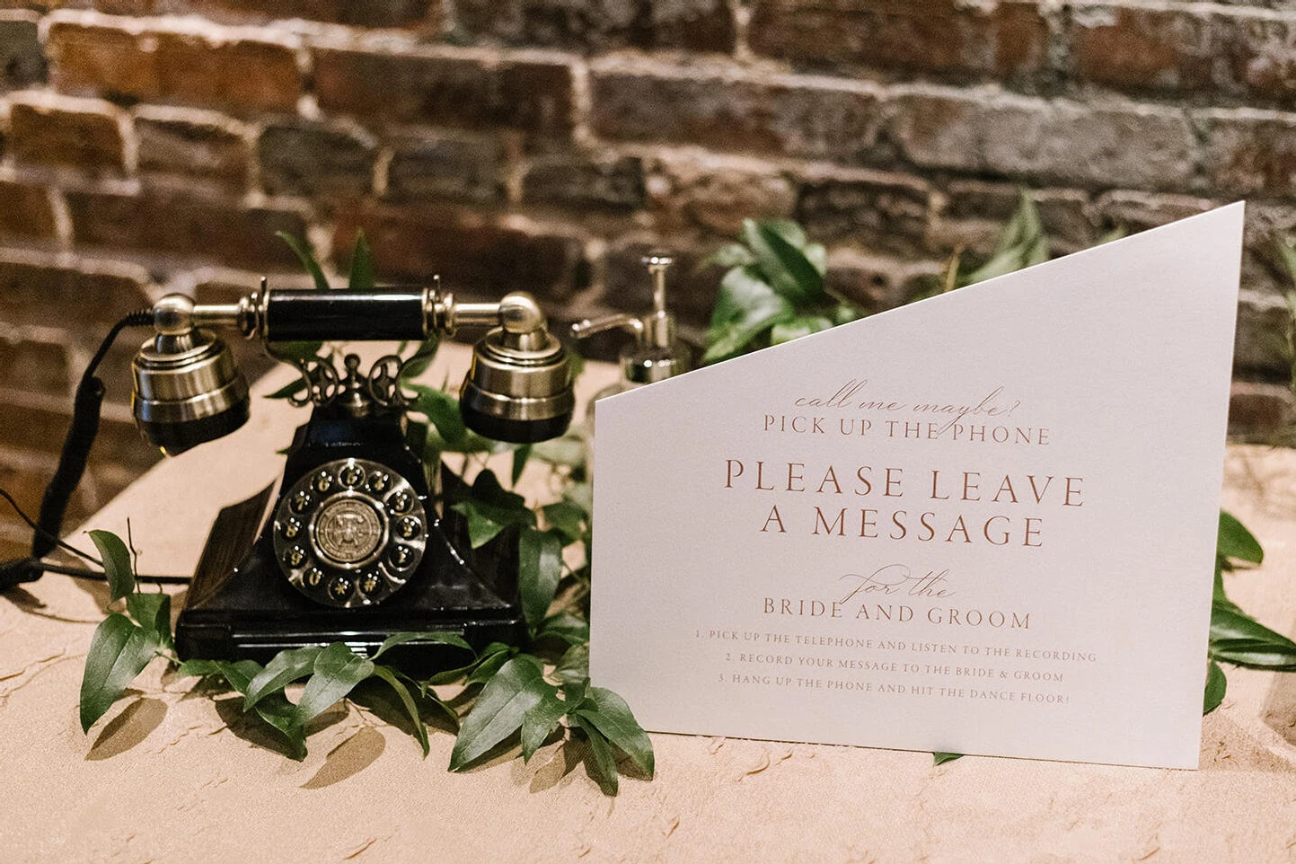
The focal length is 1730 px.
(1) Is the metal pump dispenser seen at (647, 334)'s width under 3 cm?
Solution: No
(2) depth of the rotary dial seen at (350, 533)
Solution: 88.6 cm
(3) If you measured the red brick seen at (1046, 140) with a tape, what would you get along its longest side?
Solution: 21.0 cm
(4) Is the metal pump dispenser seen at (647, 334) or the red brick seen at (1046, 140) the nearer one?
Solution: The metal pump dispenser
(5) Set the gripper width for the rotary dial seen at (350, 533): how wide is it?
Solution: 7.9 cm
(6) How far is the red brick seen at (1046, 140) located from the rotary dial seen at (350, 533)?
Solution: 56.8 cm
